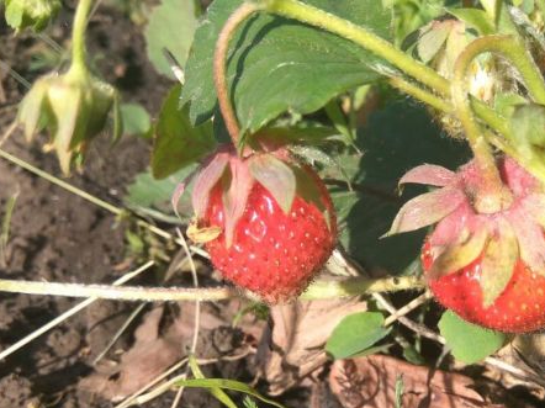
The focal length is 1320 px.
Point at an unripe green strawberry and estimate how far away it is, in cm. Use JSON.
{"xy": [444, 59], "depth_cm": 28.3}
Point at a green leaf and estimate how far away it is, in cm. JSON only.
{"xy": [381, 179], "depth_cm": 32.2}
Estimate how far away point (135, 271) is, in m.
0.355
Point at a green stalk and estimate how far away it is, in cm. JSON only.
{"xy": [540, 167], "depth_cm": 24.5}
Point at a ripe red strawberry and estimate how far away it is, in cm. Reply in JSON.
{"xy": [497, 247], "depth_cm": 24.9}
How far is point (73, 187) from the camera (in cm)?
37.1
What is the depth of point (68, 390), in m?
0.332
